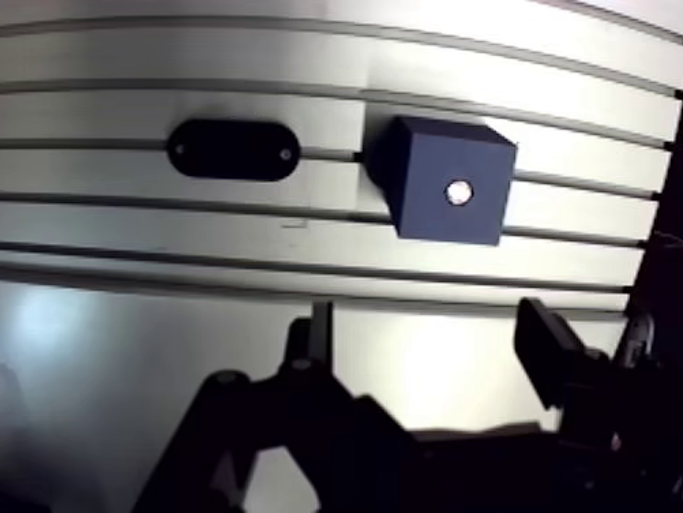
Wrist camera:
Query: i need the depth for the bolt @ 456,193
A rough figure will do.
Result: 35 cm
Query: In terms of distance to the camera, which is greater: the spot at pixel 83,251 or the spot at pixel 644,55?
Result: the spot at pixel 83,251
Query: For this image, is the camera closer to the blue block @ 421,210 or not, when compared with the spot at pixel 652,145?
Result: yes
